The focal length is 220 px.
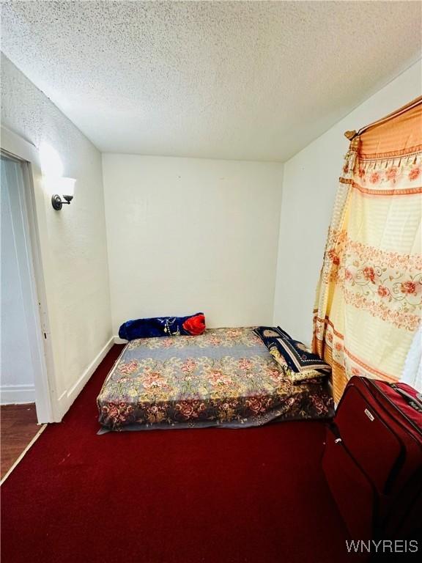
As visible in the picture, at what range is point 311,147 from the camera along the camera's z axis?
2.26 metres

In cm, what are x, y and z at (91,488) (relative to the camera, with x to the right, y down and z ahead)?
(-70, 122, 130)

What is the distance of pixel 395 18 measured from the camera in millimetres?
958

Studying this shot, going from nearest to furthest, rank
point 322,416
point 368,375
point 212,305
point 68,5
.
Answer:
point 68,5 → point 368,375 → point 322,416 → point 212,305

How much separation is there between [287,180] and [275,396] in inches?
97.9

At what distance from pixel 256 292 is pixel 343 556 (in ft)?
8.03

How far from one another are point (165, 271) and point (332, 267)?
6.63 feet

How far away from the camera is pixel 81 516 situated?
45.9 inches

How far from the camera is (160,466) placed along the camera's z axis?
4.70 feet

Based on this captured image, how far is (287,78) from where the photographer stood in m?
1.33

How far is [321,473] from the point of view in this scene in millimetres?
1400

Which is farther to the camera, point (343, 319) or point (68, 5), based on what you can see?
point (343, 319)

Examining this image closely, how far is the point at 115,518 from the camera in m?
1.16

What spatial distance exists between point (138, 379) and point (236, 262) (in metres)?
1.89

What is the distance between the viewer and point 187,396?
5.65 feet

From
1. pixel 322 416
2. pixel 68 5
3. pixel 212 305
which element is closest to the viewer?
pixel 68 5

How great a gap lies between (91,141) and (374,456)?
3.30 m

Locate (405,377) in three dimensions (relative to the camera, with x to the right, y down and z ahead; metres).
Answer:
(1.08, 0.53, 1.22)

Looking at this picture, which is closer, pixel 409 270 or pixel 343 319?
pixel 409 270

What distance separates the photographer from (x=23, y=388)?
1.94 metres

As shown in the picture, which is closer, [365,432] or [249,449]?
[365,432]

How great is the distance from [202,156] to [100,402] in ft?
9.07

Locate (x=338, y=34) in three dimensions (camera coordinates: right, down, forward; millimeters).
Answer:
(600, -1164, 1040)
